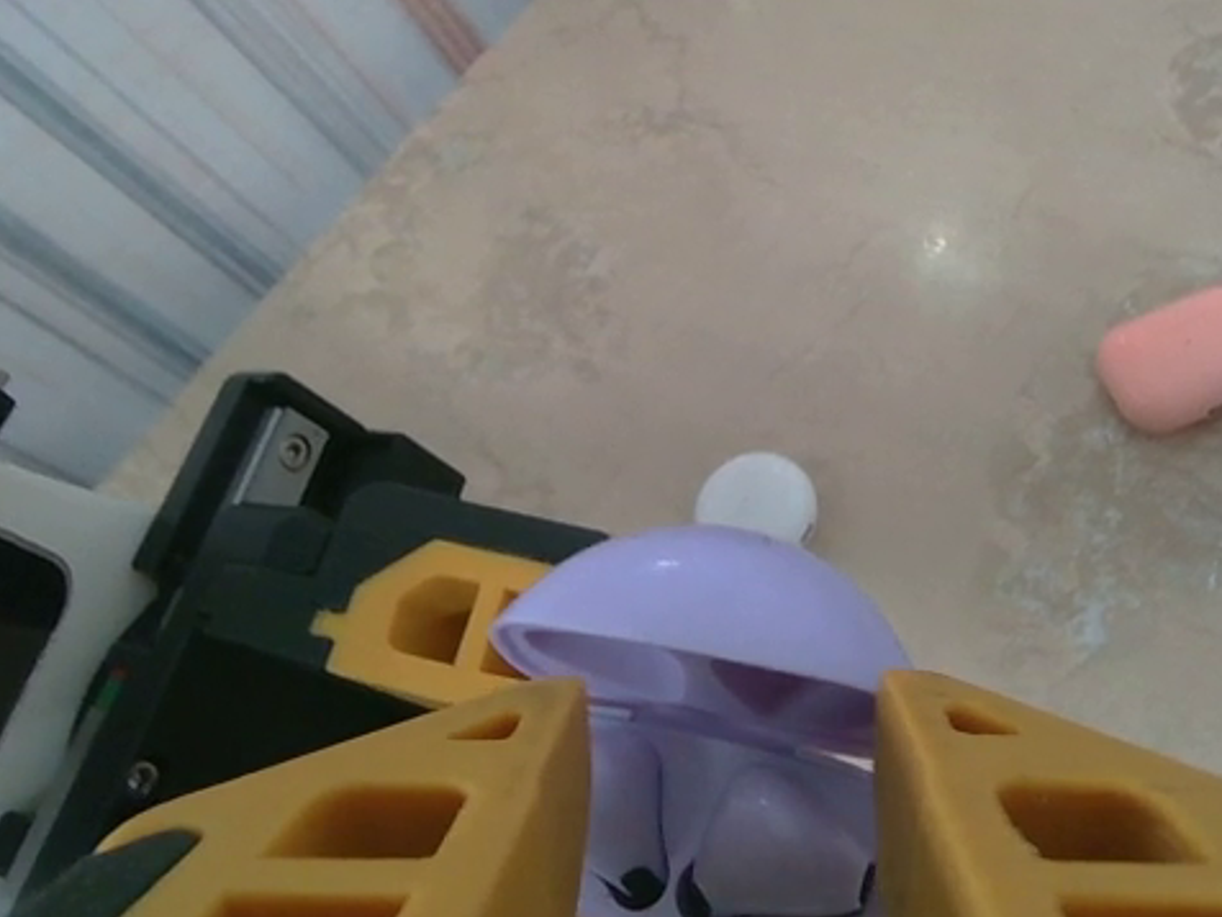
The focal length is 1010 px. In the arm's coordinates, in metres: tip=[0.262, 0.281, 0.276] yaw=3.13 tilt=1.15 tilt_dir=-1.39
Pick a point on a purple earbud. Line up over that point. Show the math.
Purple earbud: at (776, 861)
Going straight down, the gripper lands at: (766, 743)
Error right in the picture ≈ 0.000 m
Error up in the picture ≈ -0.011 m
Picture right, in the arm's axes = (cos(yaw), sin(yaw)) = (cos(3.13), sin(3.13)) = (-1.000, 0.012)
Picture up, in the arm's axes = (-sin(yaw), cos(yaw)) = (-0.012, -1.000)
Move = error right * picture right + error up * picture up = 0.000 * (-1.000, 0.012) + (-0.011) * (-0.012, -1.000) = (0.000, 0.011) m
Target = tip + move = (0.262, 0.281) + (0.000, 0.011) = (0.262, 0.292) m
Length of the move = sqrt(0.000^2 + 0.011^2) = 0.011 m
Already lined up (within 0.02 m)? 0.011 < 0.02, so yes
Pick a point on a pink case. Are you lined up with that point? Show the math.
Pink case: at (1200, 355)
Going straight down, the gripper lands at: (766, 743)
Error right in the picture ≈ 0.077 m
Error up in the picture ≈ 0.185 m
Picture right, in the arm's axes = (cos(yaw), sin(yaw)) = (cos(3.13), sin(3.13)) = (-1.000, 0.012)
Picture up, in the arm's axes = (-sin(yaw), cos(yaw)) = (-0.012, -1.000)
Move = error right * picture right + error up * picture up = 0.077 * (-1.000, 0.012) + 0.185 * (-0.012, -1.000) = (-0.079, -0.184) m
Target = tip + move = (0.262, 0.281) + (-0.079, -0.184) = (0.183, 0.097) m
Length of the move = sqrt((-0.079)^2 + (-0.184)^2) = 0.200 m
Lined up (within 0.02 m)? 0.200 >= 0.02, so no
